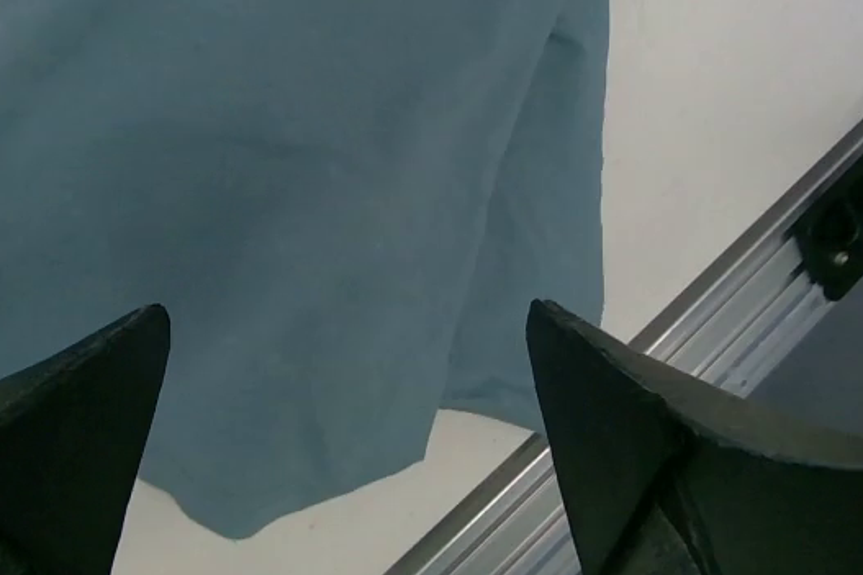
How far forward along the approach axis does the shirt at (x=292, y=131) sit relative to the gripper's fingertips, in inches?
approx. 4.9 inches
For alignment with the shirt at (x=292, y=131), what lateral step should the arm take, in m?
0.030 metres left
